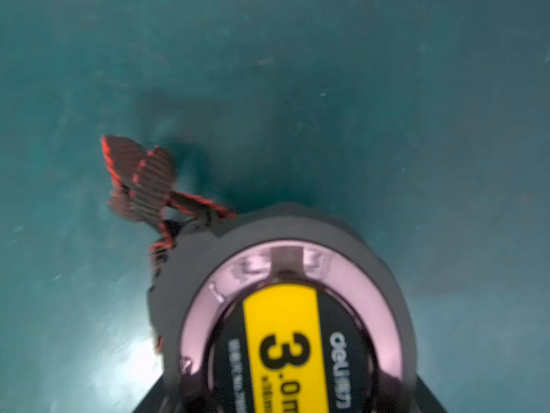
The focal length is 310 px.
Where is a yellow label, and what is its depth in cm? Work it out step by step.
Position in the image: (282, 321)
Edges: (251, 374), (324, 366)
Apparent size = √((324 − 251)² + (374 − 366)²) = 73 px
True size ≈ 1.6 cm
Depth = focal length × true size ÷ apparent size = 310 × 1.6 ÷ 73 = 6.8 cm
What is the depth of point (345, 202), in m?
0.11
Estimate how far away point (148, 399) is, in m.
0.07
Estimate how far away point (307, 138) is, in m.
0.11
